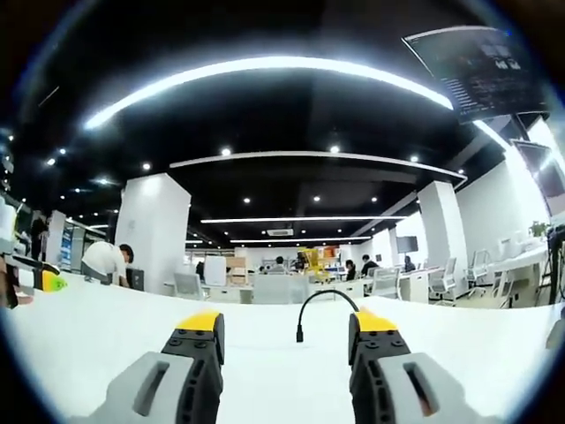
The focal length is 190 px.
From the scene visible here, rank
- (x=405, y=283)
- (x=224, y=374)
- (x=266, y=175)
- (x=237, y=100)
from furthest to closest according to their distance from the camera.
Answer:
(x=266, y=175)
(x=405, y=283)
(x=237, y=100)
(x=224, y=374)

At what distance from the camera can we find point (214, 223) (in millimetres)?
5323

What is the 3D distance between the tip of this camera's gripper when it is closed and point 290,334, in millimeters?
389

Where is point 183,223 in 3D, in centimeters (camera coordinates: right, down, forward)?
(-196.2, -1.8, 321.4)

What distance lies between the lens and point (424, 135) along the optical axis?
220.1 cm

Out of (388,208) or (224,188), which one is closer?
(224,188)

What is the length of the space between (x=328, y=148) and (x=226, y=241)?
3834 millimetres

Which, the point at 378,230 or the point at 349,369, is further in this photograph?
the point at 378,230

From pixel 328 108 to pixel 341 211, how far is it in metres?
3.554

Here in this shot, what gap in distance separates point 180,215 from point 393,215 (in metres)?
5.803

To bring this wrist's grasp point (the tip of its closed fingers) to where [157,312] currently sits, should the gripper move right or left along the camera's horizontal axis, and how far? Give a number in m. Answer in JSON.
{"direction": "left", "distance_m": 0.488}

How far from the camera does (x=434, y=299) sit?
87.08 inches

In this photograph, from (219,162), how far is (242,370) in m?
3.407

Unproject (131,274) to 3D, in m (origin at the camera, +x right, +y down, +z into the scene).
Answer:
(-2.030, 0.655, 1.789)

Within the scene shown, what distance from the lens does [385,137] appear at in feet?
8.101

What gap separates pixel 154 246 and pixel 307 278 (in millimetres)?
2286

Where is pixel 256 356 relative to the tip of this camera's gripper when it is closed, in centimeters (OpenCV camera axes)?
(-6.7, 19.8, 16.4)

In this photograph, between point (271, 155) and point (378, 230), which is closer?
point (271, 155)

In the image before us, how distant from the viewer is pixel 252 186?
3.972 metres

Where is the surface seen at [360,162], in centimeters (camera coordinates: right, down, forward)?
(139.8, -116.5, 312.9)

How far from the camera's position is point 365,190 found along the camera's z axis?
4094 millimetres

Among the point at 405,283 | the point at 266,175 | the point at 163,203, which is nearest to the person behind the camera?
the point at 405,283

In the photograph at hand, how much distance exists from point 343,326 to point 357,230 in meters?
5.355

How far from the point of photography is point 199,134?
2.439 meters

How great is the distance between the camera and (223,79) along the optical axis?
159.8 centimetres

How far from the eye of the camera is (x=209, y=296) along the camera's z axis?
7.129 ft

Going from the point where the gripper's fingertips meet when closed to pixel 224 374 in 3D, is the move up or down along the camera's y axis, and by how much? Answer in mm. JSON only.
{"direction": "down", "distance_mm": 176}
